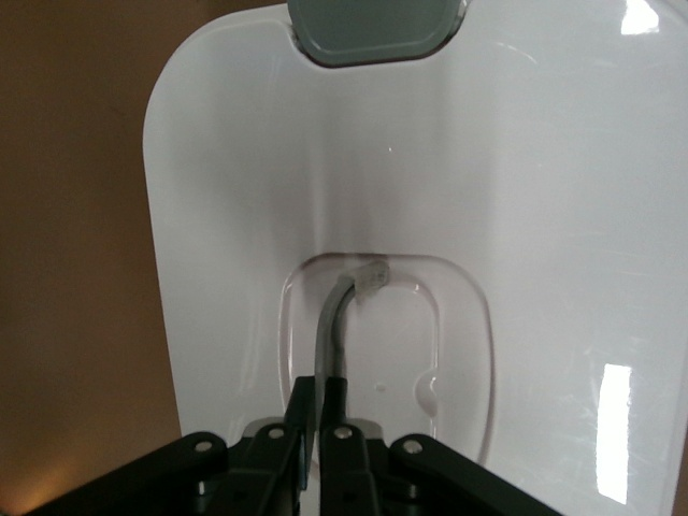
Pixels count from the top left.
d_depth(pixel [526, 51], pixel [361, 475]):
11 cm
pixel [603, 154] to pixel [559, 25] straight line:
7 cm
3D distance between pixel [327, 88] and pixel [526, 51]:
10 cm
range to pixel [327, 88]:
23 cm
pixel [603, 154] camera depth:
21 cm
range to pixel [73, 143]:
39 cm
